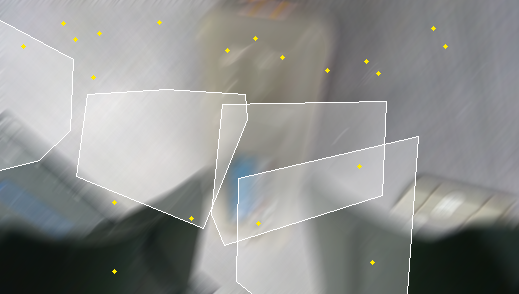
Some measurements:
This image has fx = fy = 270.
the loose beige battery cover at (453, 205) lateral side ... right
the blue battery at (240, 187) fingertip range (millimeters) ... 18
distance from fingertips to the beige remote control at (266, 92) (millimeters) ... 62
